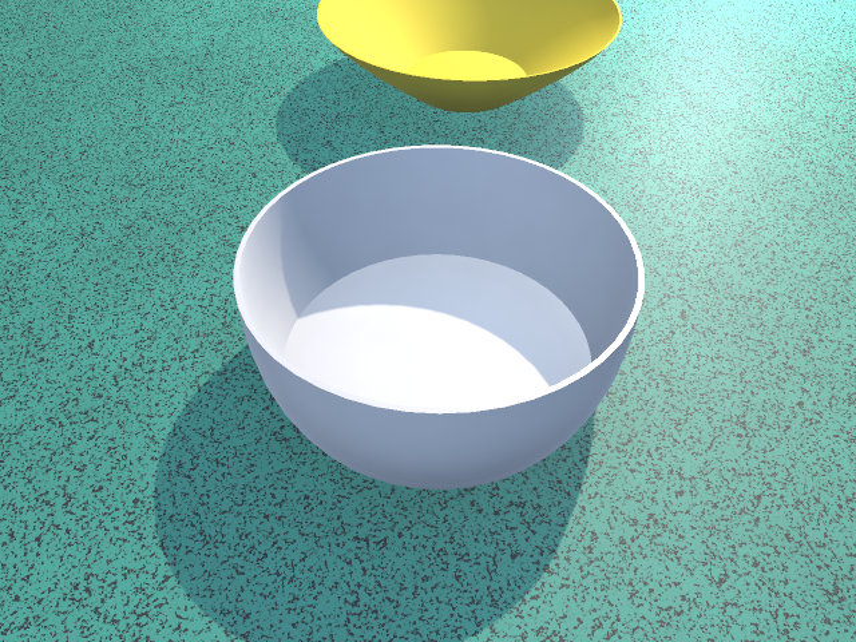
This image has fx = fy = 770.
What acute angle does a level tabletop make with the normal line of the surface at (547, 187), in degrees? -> 1
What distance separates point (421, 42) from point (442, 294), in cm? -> 23.2
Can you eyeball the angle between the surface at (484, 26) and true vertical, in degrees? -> 51
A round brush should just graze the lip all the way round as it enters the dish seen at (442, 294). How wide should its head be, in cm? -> 14.0
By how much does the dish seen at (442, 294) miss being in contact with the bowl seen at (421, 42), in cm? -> 7.1
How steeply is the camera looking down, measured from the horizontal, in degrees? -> 45
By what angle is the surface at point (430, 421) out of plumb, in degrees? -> 0
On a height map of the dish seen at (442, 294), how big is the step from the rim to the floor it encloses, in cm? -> 5.1
